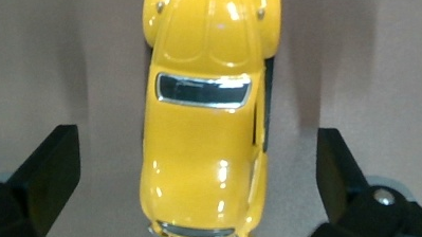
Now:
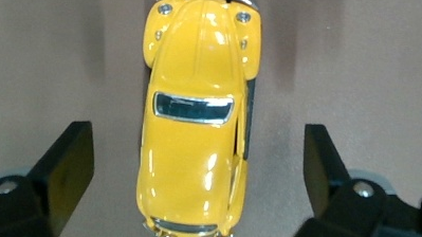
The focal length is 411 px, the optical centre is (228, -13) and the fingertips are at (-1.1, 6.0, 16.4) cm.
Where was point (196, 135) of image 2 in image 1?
[207, 122]
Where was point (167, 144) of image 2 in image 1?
[174, 133]
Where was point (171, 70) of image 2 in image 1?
[176, 47]
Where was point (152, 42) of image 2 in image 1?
[153, 16]
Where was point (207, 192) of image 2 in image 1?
[222, 189]
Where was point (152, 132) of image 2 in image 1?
[156, 120]
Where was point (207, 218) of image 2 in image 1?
[223, 221]
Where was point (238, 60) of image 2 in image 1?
[254, 34]
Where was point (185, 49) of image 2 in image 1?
[192, 22]
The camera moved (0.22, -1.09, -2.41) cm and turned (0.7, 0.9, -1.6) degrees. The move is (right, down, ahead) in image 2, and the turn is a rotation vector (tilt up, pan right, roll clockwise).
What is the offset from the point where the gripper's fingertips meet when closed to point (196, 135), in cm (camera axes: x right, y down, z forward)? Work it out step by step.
Same point in image 1: (207, 122)
Lens distortion: small
Without the rotation = (207, 122) rotated by (-0.7, -0.9, 1.6) degrees = (197, 127)
Disparity in y = 127 - 135 = -8 px, too small to triangulate
Depth: about 14.9 cm
Right of the camera = (x - centre x) * depth / focal length = (196 - 228) * 14.9 / 411 = -1.2 cm
Down from the camera = (y - centre y) * depth / focal length = (135 - (-13)) * 14.9 / 411 = 5.4 cm
From the fingertips = (right, down, depth) - fingertips = (-1.2, 5.4, 14.9) - (-1.1, 6.0, 16.4) = (-0.1, -0.6, -1.5) cm
Would closing now pinch that exact spot? yes
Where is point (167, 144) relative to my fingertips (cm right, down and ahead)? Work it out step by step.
Same point in image 1: (174, 133)
Lens distortion: small
Without the rotation = (174, 133) rotated by (-0.7, -0.9, 1.6) degrees = (163, 137)
Disparity in y = 137 - 144 = -7 px, too small to triangulate
Depth: about 15.0 cm
Right of the camera = (x - centre x) * depth / focal length = (167 - 228) * 15.0 / 411 = -2.2 cm
Down from the camera = (y - centre y) * depth / focal length = (144 - (-13)) * 15.0 / 411 = 5.7 cm
From the fingertips = (right, down, depth) - fingertips = (-2.2, 5.7, 15.0) - (-1.1, 6.0, 16.4) = (-1.1, -0.3, -1.4) cm
Would closing now pinch that exact spot? yes
